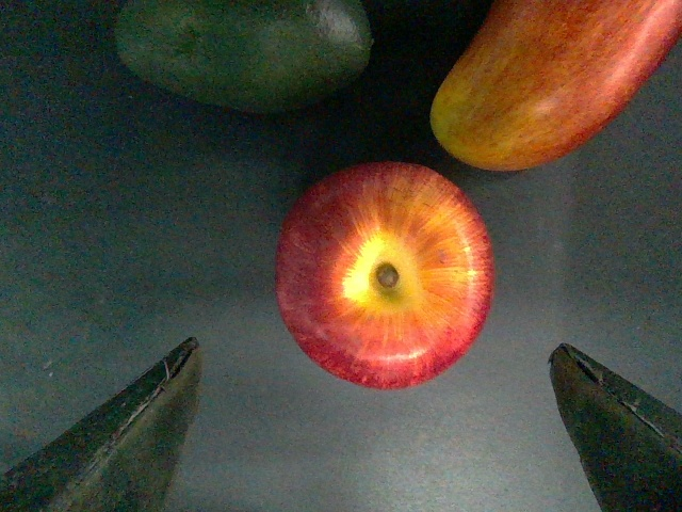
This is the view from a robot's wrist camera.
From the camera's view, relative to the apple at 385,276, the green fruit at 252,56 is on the left.
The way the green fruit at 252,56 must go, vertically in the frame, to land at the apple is down.
